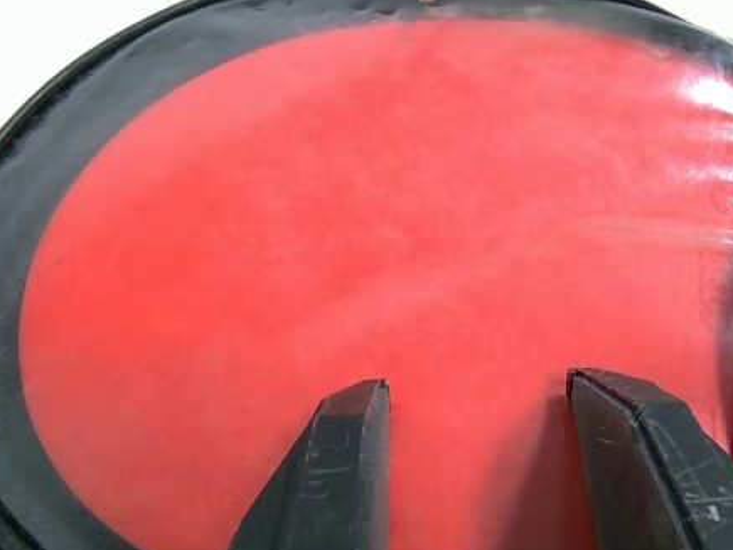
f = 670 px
Between point x=401, y=441 and point x=295, y=272, the greater distance from the camera belongs to point x=295, y=272.
Point x=142, y=309 is more remote from the camera than point x=454, y=476 by 2.3 centimeters.
By my estimate, point x=678, y=172 is 13.0 centimeters from the camera.
The distance from the camera to point x=214, y=208 comes out to 13.4 centimeters.
Point x=142, y=309 lies at a distance from point x=678, y=172 of about 10.6 centimeters.
